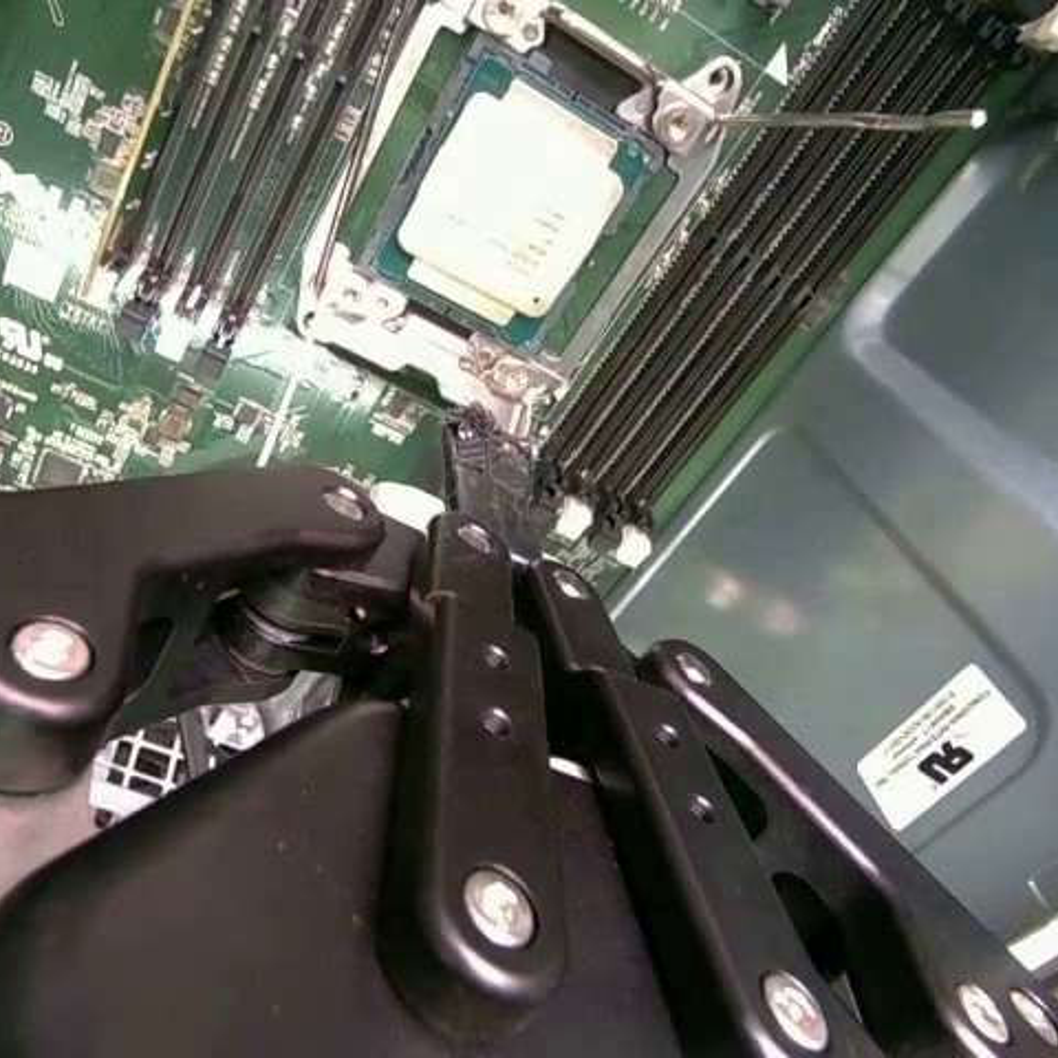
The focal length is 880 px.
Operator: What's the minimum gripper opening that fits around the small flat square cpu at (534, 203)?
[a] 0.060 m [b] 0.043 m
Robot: b
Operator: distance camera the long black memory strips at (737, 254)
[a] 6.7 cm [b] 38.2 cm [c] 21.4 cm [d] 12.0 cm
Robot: c
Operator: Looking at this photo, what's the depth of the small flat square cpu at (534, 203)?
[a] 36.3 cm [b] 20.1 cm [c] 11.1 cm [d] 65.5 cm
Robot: b
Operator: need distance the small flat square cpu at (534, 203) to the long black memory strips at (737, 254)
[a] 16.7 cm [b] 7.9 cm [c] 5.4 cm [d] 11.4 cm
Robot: c
